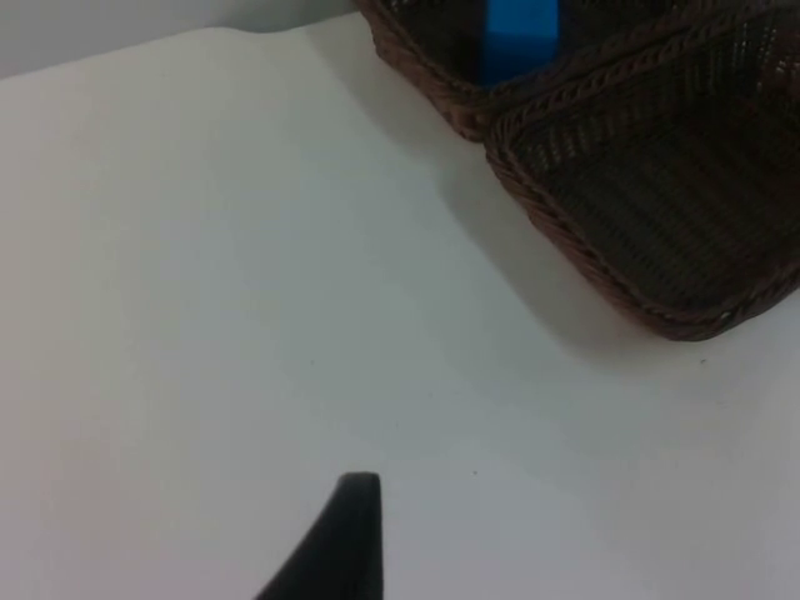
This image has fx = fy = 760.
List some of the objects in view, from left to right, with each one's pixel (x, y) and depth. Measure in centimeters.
brown wicker basket: [435, 44], 60.3 cm
blue box: [521, 36], 52.5 cm
brown wicker basket: [668, 175], 53.0 cm

